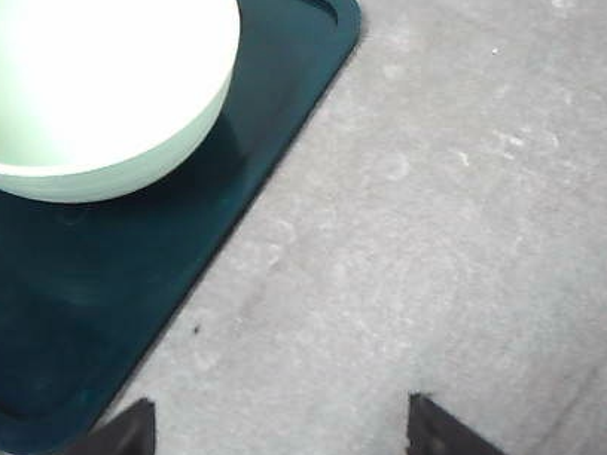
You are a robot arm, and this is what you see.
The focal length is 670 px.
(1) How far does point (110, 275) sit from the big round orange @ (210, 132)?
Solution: I can't spot any big round orange.
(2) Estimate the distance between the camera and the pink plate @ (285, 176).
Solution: The camera can't see the pink plate from here.
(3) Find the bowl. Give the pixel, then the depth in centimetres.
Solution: (61, 52), 31.4 centimeters
